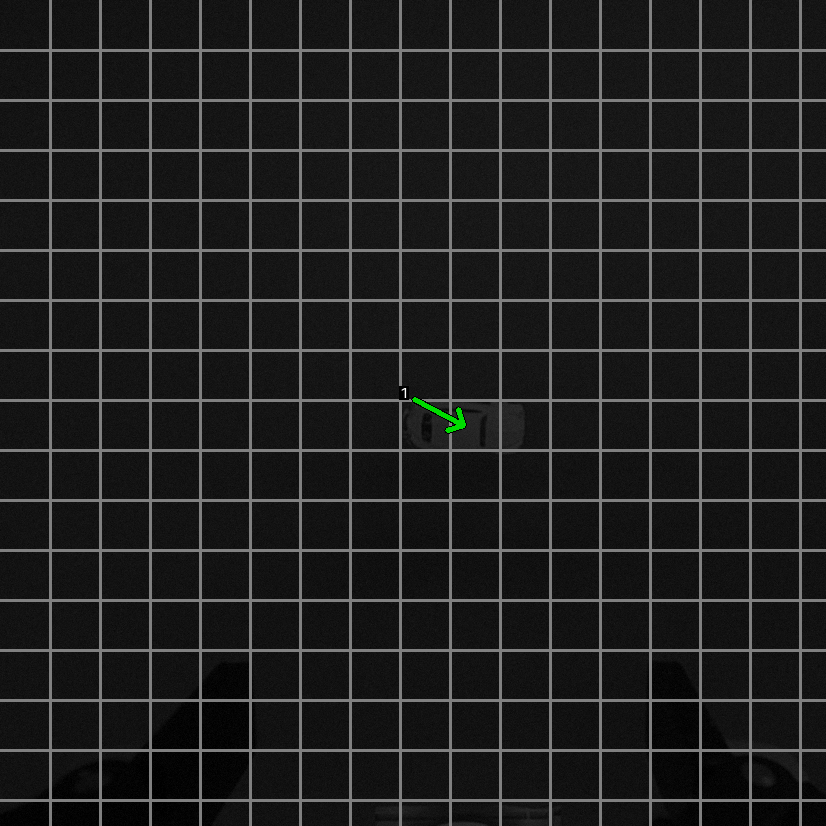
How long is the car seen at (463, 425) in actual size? ~4.3 inches.
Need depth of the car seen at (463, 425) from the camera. ~23.0 inches.
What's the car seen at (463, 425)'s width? ~1.7 inches.
